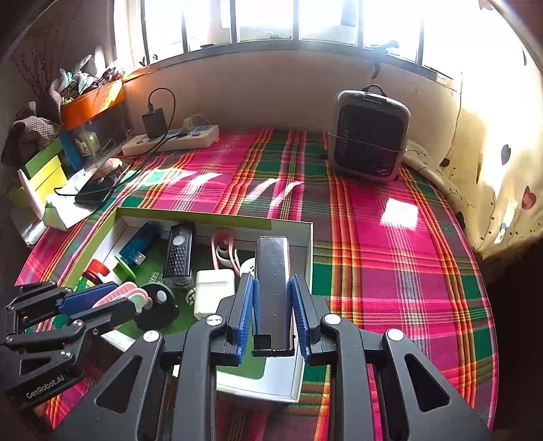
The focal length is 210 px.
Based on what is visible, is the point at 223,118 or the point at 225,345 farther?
the point at 223,118

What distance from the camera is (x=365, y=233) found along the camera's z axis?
8.78 inches

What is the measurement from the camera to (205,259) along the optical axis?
203 mm

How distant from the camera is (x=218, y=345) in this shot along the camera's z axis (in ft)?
0.227

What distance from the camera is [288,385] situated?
0.398ft

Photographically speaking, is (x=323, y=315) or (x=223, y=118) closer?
(x=323, y=315)

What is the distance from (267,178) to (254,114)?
0.247 m

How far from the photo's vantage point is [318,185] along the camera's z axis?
28.9 centimetres

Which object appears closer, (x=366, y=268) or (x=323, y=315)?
(x=323, y=315)

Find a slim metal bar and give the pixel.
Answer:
(273, 268)

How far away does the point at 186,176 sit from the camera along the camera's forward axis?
1.024 feet

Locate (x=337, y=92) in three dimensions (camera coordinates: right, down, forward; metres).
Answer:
(0.148, -0.295, 0.367)

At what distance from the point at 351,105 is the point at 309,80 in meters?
0.203

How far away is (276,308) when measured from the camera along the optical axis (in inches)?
4.35

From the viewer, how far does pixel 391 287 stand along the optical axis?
17.4 cm

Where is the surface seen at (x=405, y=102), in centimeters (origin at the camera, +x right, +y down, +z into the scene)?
(30.0, -27.8, 32.8)

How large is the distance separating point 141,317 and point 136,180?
0.284 metres

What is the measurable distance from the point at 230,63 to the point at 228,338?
51.9 centimetres
